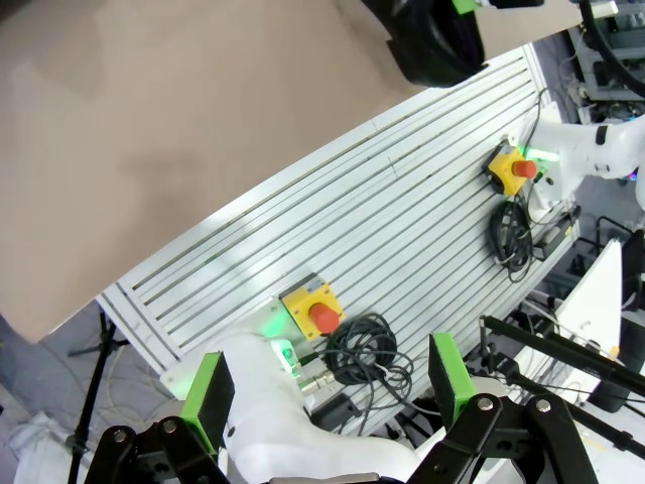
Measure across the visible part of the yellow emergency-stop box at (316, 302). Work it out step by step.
Actual span ≈ 7.4 cm
Edge pixels: (293, 319), (332, 292)
Span in pixels = √((332 - 293)² + (319 - 292)²) = 47 px
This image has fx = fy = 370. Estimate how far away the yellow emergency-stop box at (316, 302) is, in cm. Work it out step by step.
Depth = focal length · actual span / span in pixels = 370 · 7.4 / 47 = 58.3 cm
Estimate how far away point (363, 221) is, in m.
0.630
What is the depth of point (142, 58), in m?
0.320
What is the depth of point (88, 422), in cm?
51.1
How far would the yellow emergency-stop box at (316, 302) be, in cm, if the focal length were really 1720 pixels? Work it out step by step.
Depth = focal length · actual span / span in pixels = 1720 · 7.4 / 47 = 270.8 cm
